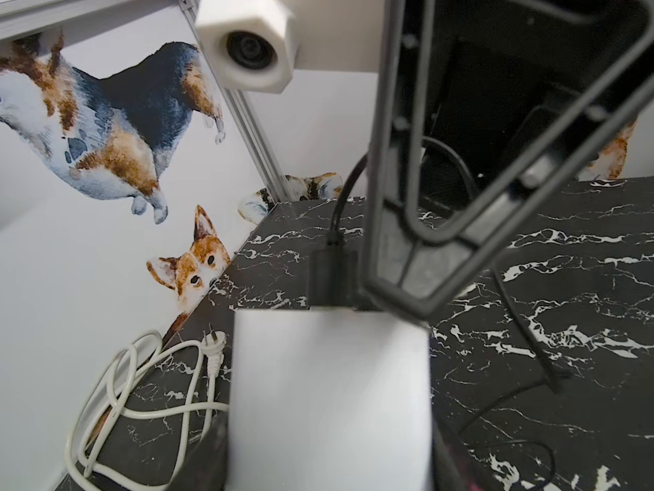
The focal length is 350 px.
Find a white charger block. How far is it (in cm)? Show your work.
Location: (329, 402)
Endpoints: (229, 430), (431, 430)
Size in the image = 431 - 229 = 202 px
Actual size ≈ 4.3 cm
Depth = focal length · actual size / size in the image = 350 · 4.3 / 202 = 7.5 cm
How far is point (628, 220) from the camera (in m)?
0.413
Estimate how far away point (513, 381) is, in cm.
32.3
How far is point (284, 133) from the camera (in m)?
0.711
